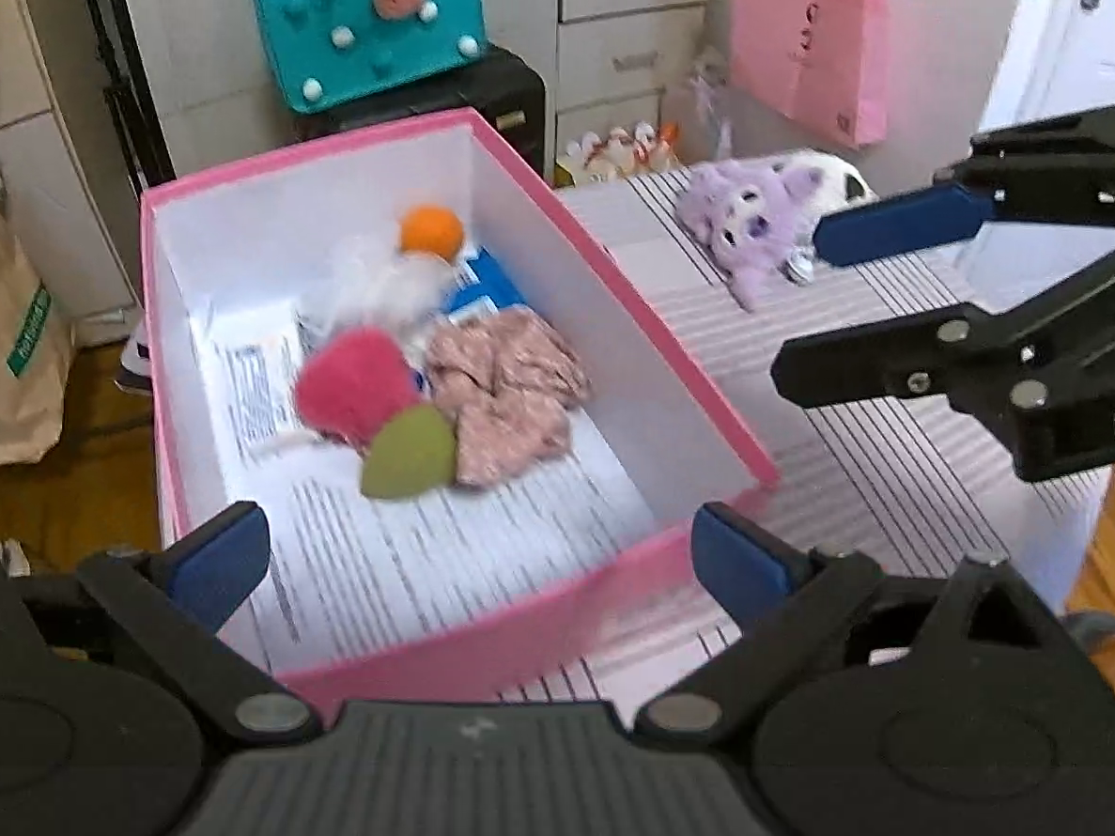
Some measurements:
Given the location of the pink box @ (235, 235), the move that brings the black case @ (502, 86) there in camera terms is 182 mm left, 305 mm down and 558 mm back.
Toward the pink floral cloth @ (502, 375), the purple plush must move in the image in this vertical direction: down.
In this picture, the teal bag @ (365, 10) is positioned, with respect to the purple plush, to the left.
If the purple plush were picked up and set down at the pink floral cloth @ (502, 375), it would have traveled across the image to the left.
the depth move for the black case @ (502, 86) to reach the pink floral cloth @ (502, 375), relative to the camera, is closer
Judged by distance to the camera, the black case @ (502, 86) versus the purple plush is farther.
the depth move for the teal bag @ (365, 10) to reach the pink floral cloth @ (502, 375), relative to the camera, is closer
